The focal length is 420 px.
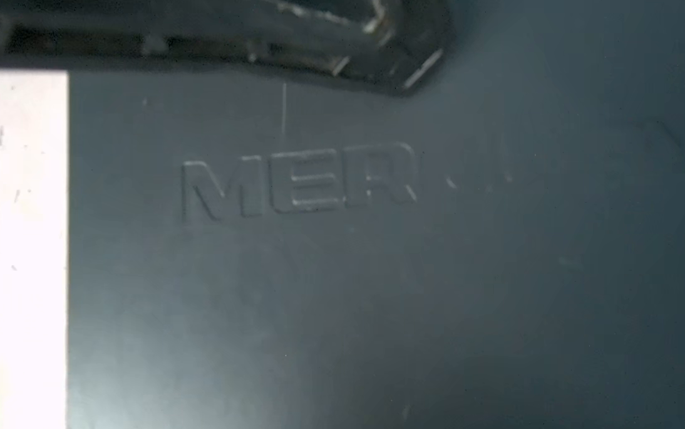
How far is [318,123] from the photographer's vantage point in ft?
0.289

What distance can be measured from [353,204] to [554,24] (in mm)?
55

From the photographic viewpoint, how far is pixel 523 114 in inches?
3.36

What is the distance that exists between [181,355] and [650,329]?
0.090 meters

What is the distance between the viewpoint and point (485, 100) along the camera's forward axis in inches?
3.40

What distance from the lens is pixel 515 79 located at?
3.41 inches

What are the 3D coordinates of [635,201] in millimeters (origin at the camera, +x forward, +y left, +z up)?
(81, -57, 2)

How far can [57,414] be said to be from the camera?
109mm

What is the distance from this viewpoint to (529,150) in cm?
8.4

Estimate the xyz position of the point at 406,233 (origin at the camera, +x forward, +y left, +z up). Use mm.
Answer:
(84, -13, -4)

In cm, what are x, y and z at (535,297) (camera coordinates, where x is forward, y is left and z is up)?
(7.9, -3.7, -1.5)

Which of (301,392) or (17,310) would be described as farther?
(17,310)

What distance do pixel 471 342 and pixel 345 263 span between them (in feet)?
0.091

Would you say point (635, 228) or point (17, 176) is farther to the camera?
point (17, 176)

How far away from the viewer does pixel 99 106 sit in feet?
0.309

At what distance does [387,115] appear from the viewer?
8.7cm

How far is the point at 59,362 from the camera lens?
0.363 ft

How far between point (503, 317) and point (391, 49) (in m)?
0.052

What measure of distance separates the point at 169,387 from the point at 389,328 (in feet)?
0.144

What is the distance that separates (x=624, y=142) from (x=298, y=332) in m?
0.073
